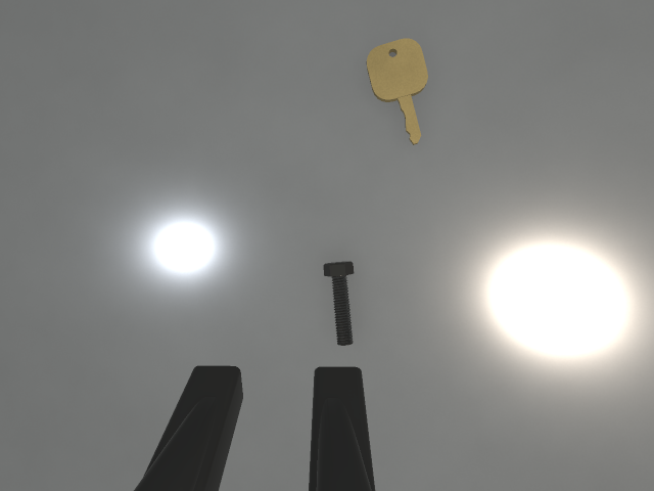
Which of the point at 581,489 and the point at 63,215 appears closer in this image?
the point at 581,489

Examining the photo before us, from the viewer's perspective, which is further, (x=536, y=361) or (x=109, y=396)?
(x=109, y=396)

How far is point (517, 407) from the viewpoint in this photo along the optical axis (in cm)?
18.3

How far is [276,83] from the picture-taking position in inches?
7.63

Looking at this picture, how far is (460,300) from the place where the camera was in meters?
0.185

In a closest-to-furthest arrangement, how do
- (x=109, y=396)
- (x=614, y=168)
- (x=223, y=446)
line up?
(x=223, y=446), (x=614, y=168), (x=109, y=396)

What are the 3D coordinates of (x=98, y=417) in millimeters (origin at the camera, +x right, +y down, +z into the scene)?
(-121, 91, 204)

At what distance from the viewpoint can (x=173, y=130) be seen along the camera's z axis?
0.653ft

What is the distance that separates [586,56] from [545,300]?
115 mm

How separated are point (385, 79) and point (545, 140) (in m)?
0.081

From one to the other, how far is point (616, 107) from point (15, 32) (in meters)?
0.308

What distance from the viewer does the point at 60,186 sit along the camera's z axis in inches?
8.09

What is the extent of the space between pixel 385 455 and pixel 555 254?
127mm

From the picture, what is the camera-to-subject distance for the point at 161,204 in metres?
0.200

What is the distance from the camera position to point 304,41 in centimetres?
19.2

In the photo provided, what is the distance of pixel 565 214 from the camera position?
18.0 centimetres

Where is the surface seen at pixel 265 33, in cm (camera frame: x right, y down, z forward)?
(-3.1, -10.7, 19.4)
